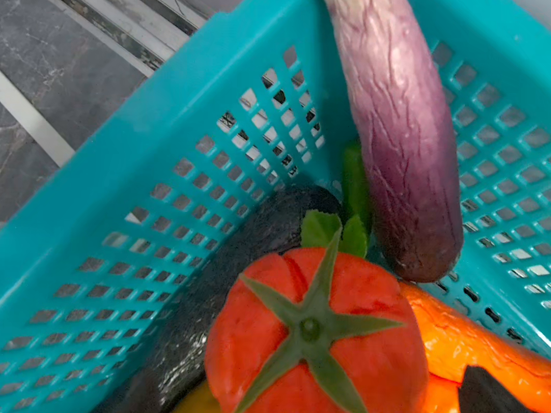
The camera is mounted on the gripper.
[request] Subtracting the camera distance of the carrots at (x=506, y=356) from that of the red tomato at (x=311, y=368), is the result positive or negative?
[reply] Negative.
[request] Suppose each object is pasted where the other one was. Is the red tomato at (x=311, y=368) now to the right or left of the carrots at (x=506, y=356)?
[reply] Right.
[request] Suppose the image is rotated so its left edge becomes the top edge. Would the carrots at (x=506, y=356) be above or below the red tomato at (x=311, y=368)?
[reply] Below.
